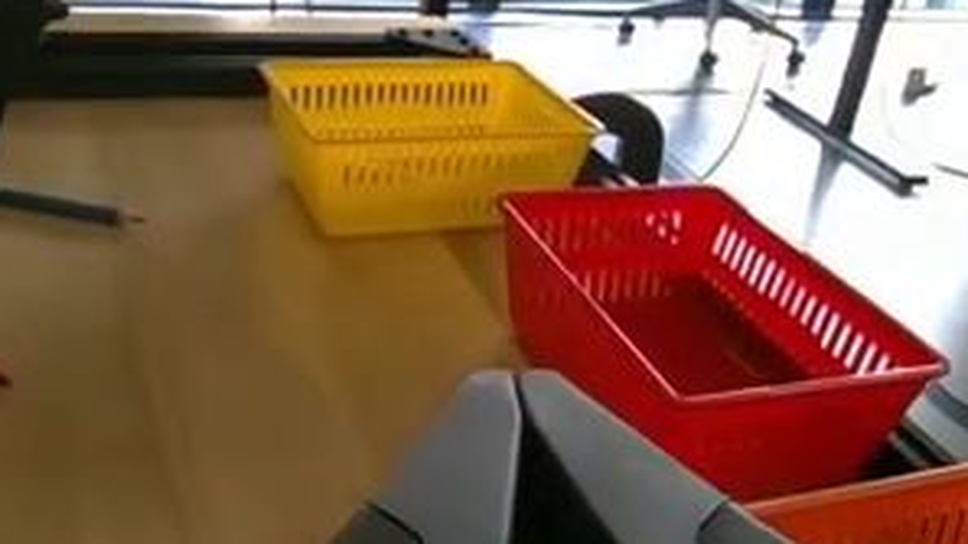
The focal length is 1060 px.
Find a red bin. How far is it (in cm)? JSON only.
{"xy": [676, 307], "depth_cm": 47.7}
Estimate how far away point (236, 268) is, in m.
0.479
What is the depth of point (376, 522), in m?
0.072
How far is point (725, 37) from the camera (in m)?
3.917
